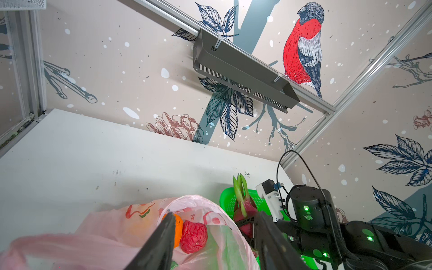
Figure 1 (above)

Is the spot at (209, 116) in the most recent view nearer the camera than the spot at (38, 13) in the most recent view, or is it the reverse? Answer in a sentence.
The nearer one is the spot at (38, 13) in the most recent view.
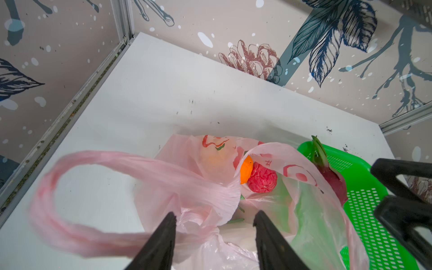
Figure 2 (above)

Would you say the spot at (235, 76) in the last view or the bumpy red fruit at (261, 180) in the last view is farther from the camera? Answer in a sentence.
It would be the spot at (235, 76) in the last view.
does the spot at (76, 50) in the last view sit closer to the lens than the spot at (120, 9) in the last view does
yes
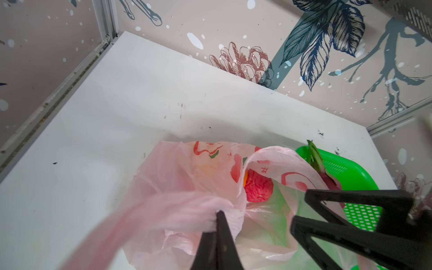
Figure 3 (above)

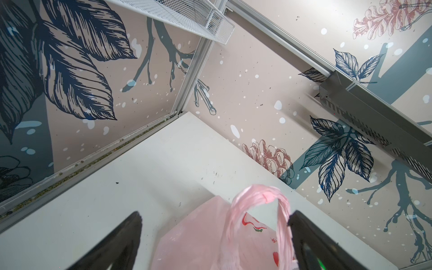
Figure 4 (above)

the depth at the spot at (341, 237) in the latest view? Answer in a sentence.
It's about 60.8 centimetres away.
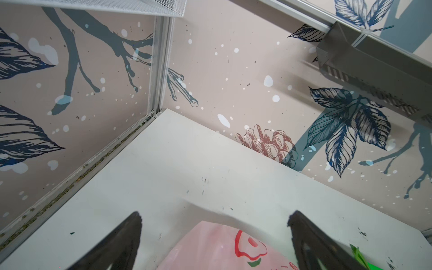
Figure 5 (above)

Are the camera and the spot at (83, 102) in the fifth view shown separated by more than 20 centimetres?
yes
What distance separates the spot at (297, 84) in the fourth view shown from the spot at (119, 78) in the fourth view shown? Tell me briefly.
About 55.6 centimetres apart.
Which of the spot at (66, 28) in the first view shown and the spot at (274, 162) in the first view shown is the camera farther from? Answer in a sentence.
The spot at (274, 162) in the first view shown is more distant.
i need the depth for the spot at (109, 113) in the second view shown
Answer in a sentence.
I'd estimate 37.0 centimetres.
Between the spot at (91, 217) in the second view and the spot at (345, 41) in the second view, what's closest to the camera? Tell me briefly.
Should be the spot at (91, 217) in the second view.
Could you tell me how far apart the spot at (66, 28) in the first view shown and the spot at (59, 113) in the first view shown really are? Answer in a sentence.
It comes to 25.2 centimetres.
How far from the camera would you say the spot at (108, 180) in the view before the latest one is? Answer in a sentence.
It's about 32.4 centimetres away.
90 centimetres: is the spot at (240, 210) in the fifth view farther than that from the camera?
no
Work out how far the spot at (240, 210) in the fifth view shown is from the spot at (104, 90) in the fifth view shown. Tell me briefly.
Looks like 44.2 centimetres.
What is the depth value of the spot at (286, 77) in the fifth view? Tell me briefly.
46.9 centimetres from the camera.
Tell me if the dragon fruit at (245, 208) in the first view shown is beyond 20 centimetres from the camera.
yes
